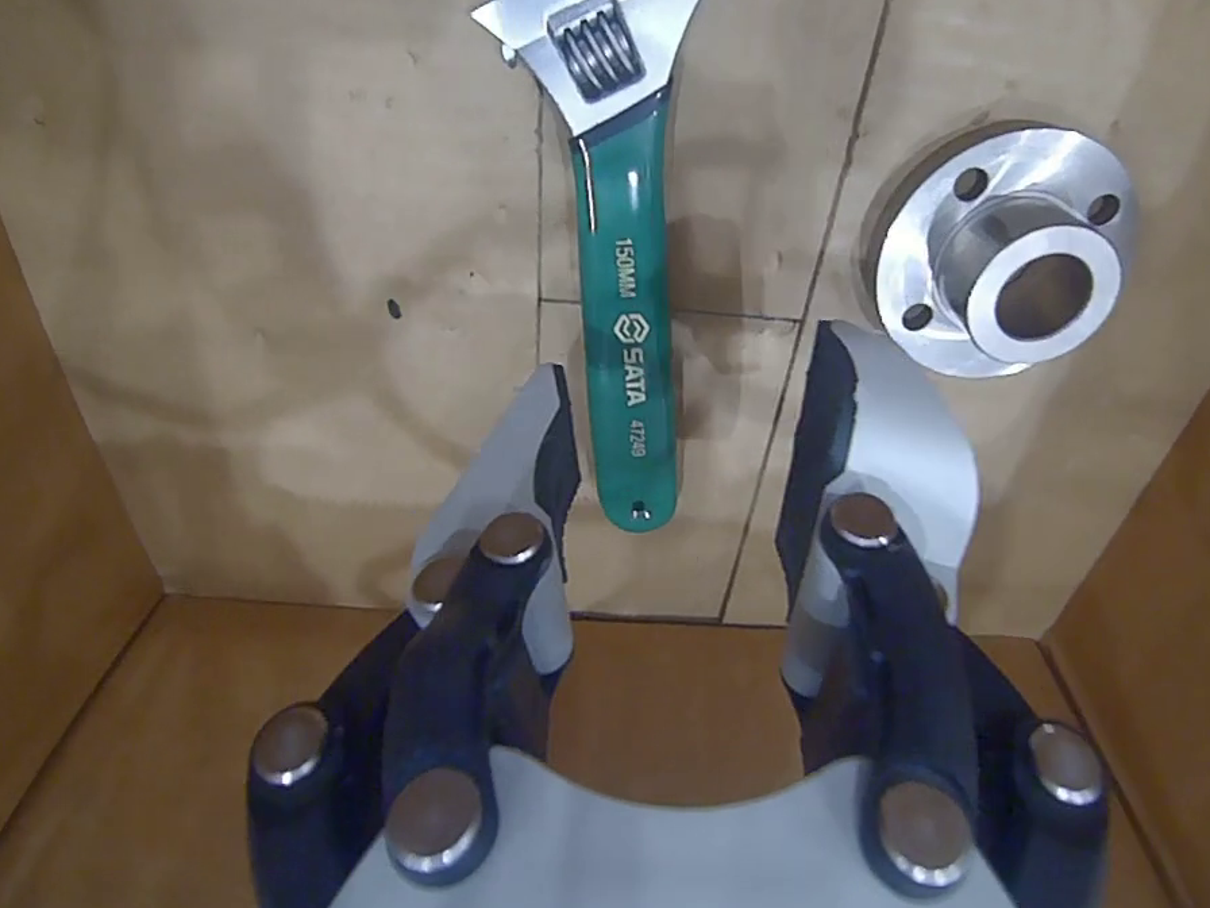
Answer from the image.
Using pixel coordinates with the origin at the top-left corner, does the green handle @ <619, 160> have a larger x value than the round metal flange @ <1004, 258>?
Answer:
No.
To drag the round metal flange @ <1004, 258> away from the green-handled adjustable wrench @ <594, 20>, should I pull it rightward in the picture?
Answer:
Yes.
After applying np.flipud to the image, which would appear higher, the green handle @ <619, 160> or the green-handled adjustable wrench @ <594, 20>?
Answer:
The green handle.
